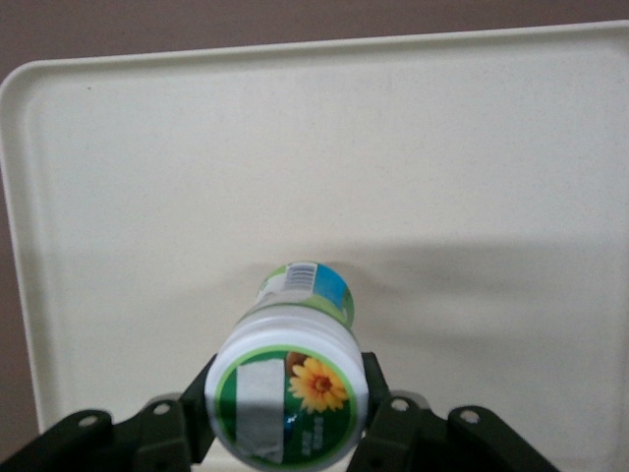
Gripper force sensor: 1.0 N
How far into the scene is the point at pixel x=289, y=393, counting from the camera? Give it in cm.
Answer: 12.0 centimetres
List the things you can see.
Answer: White container, pale tray, black gripper, brownish surface
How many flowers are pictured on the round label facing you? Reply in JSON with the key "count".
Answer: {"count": 1}
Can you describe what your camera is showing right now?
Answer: A black gripper is around a white container with a green flower-decorated label on its lid, above a pale tray on a brownish surface.
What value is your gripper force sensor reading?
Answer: 1.0 N
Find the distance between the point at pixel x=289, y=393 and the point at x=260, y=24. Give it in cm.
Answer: 20.1 centimetres
